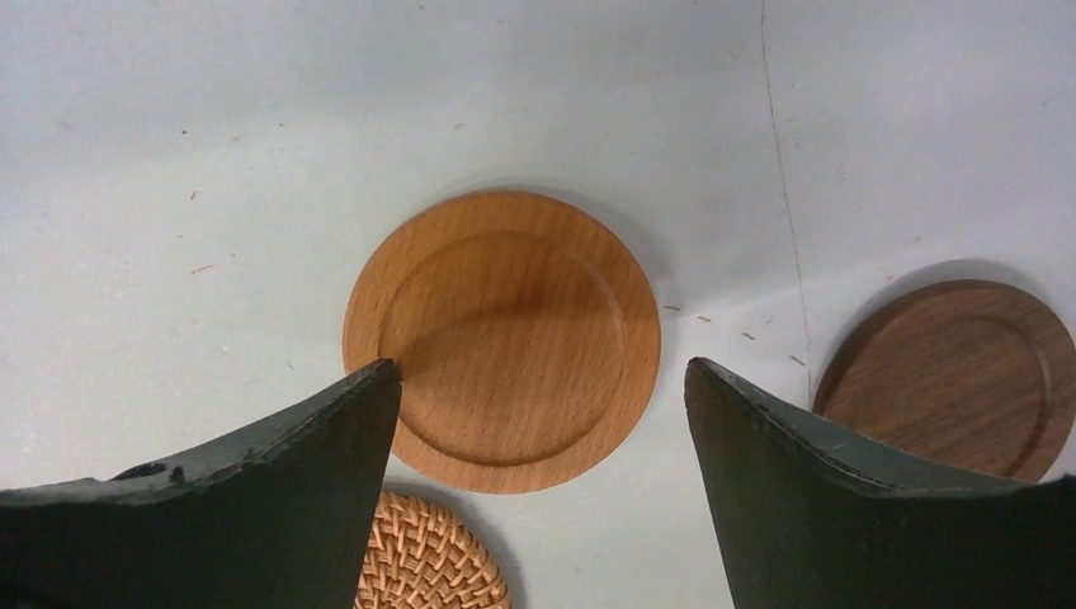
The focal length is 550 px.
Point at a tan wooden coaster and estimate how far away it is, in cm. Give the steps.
Pixel: (504, 338)
Opposite edges: (427, 209), (584, 470)
Size in the image = √((584 − 427)² + (470 − 209)²) = 305 px
Actual size ≈ 8.9 cm
Depth = focal length × actual size / size in the image = 550 × 8.9 / 305 = 16.0 cm
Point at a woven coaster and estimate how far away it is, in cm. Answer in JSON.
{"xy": [424, 558], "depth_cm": 17.0}
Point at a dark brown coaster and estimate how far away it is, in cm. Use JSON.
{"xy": [956, 376], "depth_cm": 17.2}
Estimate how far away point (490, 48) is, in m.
0.14
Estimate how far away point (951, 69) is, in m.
0.15
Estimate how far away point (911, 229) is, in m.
0.16
